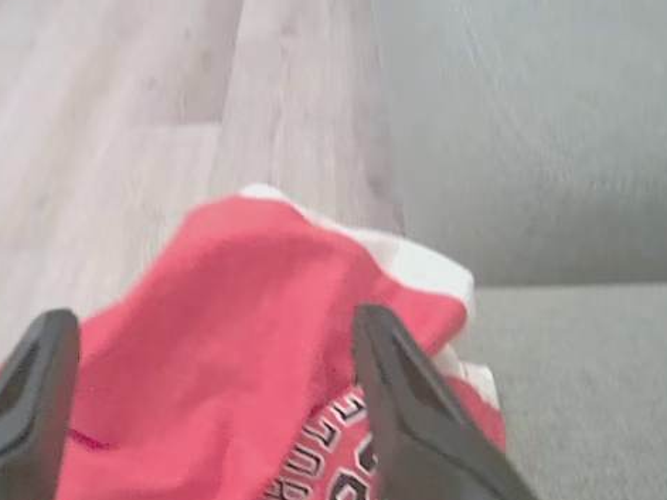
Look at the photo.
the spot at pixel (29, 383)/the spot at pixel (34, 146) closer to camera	spot at pixel (29, 383)
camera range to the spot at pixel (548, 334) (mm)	327
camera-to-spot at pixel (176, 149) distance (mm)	1089
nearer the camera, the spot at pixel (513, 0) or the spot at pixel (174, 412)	spot at pixel (174, 412)
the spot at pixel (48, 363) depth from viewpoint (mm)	86
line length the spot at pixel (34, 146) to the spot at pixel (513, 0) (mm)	812
